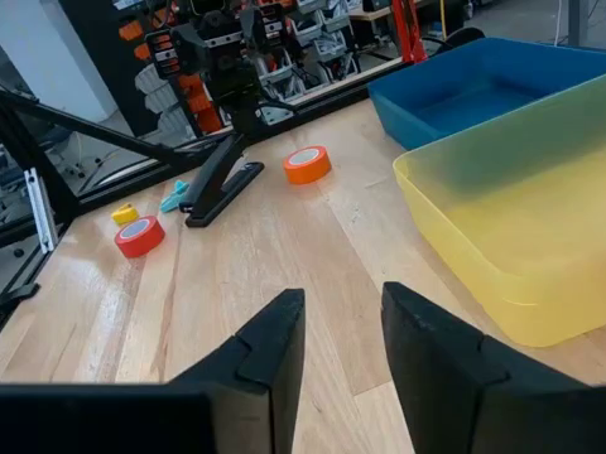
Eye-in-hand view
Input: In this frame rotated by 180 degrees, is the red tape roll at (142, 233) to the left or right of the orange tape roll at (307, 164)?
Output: right
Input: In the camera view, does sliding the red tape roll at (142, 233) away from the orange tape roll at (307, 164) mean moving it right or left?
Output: left
